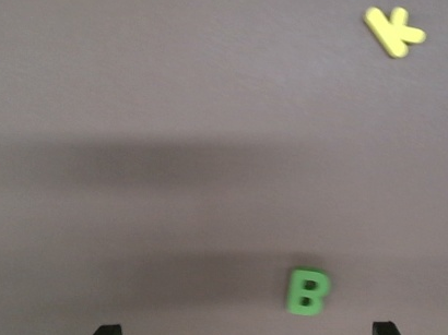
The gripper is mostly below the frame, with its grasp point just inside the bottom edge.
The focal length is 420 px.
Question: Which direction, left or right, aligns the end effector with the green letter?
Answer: Right, as far as I can tell.

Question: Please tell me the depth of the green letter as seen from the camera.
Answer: Maybe 28.0 cm.

